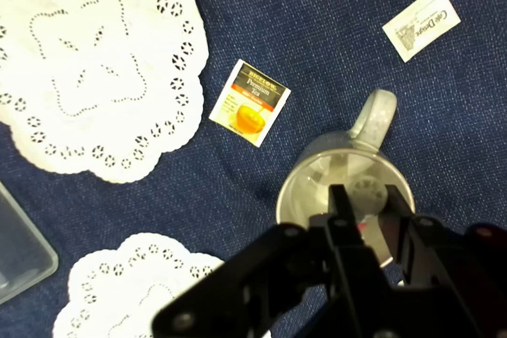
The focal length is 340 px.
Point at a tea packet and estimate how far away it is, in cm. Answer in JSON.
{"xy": [250, 103], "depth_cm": 32.8}
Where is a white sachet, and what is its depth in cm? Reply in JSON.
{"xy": [420, 28], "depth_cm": 30.3}
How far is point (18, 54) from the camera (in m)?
0.34
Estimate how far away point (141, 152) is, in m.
0.35
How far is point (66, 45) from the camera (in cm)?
33.1
